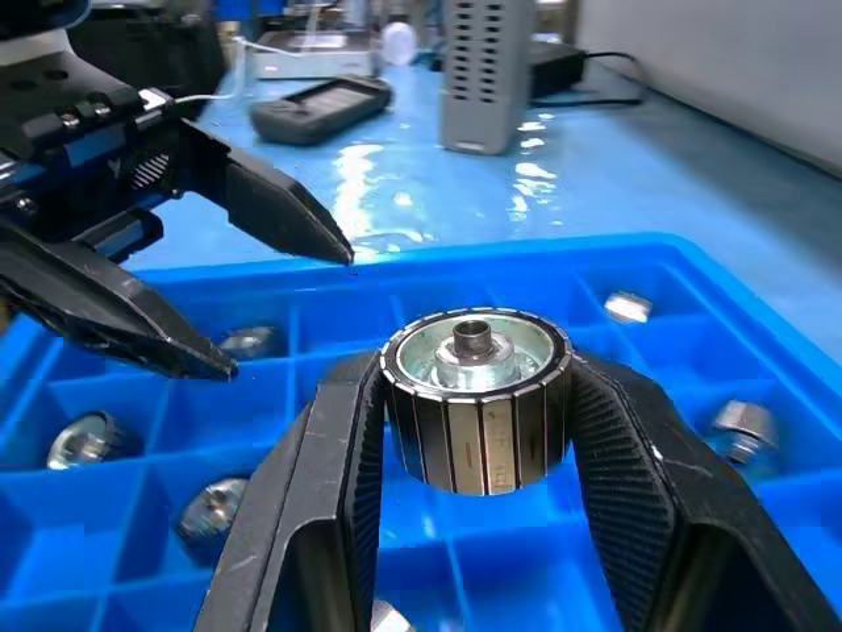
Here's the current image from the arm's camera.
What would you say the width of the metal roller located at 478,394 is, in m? 0.029
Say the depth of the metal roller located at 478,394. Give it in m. 0.081
